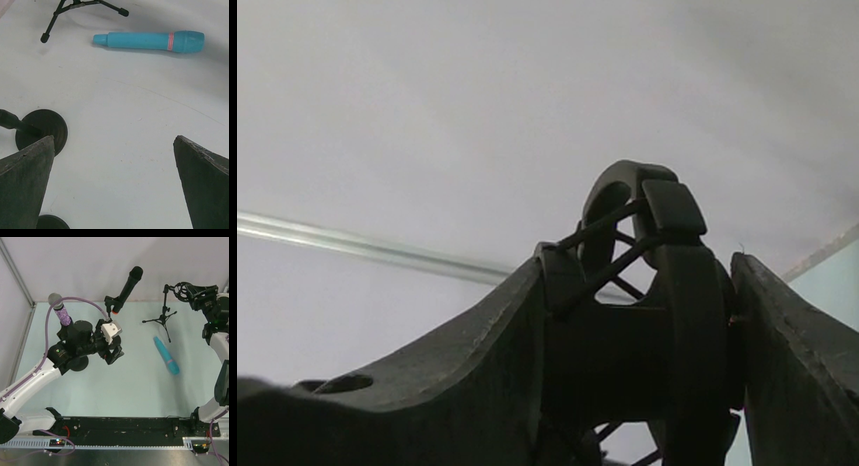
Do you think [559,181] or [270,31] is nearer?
[270,31]

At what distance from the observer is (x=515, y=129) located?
616 mm

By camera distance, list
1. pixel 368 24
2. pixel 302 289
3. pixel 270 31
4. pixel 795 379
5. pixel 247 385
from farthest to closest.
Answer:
pixel 302 289, pixel 270 31, pixel 368 24, pixel 795 379, pixel 247 385

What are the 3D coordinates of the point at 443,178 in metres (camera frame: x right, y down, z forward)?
(-0.122, -0.067, 0.754)

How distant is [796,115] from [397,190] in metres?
0.520

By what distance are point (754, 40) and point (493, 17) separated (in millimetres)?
202

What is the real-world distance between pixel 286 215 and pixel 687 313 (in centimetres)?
96.8

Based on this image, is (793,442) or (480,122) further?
(480,122)

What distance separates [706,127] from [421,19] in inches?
10.40

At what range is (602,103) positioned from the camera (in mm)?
548

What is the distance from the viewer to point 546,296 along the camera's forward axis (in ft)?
0.422

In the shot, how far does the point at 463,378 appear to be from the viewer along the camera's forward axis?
0.077m

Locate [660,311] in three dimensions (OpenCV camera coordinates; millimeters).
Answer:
(24, 16, 126)

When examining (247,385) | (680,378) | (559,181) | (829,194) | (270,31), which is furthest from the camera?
(559,181)

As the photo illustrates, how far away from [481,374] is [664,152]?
54.0 centimetres

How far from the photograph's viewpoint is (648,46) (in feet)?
1.519

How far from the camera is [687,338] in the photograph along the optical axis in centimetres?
11.4

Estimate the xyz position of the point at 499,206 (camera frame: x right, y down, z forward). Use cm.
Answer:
(-5.9, -3.5, 79.9)

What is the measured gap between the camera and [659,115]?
1.782 feet

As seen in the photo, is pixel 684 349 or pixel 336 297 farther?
pixel 336 297

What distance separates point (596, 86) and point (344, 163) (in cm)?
37.9

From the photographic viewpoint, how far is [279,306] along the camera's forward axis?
3.238 ft

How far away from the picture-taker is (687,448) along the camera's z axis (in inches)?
4.41
